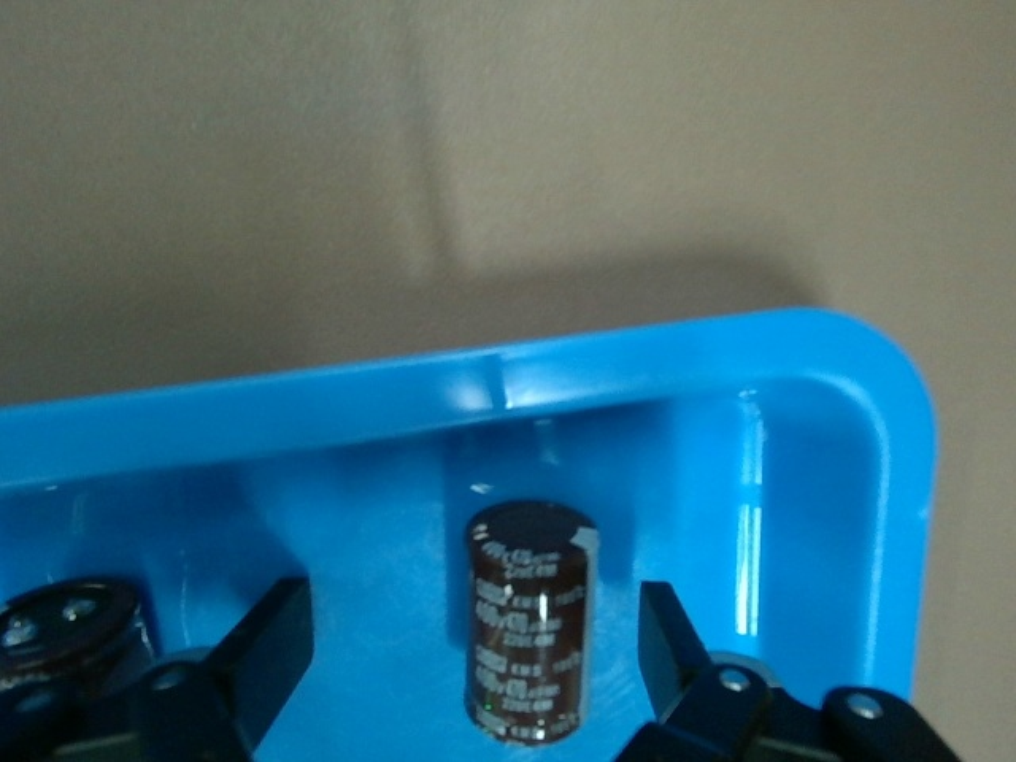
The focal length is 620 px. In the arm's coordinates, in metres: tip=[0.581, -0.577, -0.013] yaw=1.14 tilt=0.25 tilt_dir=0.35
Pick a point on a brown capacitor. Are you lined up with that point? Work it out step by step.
Brown capacitor: pixel (527, 618)
Going straight down, the gripper lands at: (474, 620)
Gap right in the image ≈ 0.008 m
Gap up in the image ≈ 0.024 m
Image right, in the arm's axes = (cos(yaw), sin(yaw)) = (cos(1.14), sin(1.14)) = (0.418, 0.909)
Image up, in the arm's axes = (-sin(yaw), cos(yaw)) = (-0.909, 0.418)
Move = gap right × image right + gap up × image up = 0.008 × (0.418, 0.909) + 0.024 × (-0.909, 0.418) = (-0.018, 0.017) m
Target = tip + move = (0.581, -0.577) + (-0.018, 0.017) = (0.563, -0.560) m
Distance to move = √((-0.018)² + 0.017²) = 0.025 m
Lined up (within 0.02 m)? 0.025 ≥ 0.02, so no
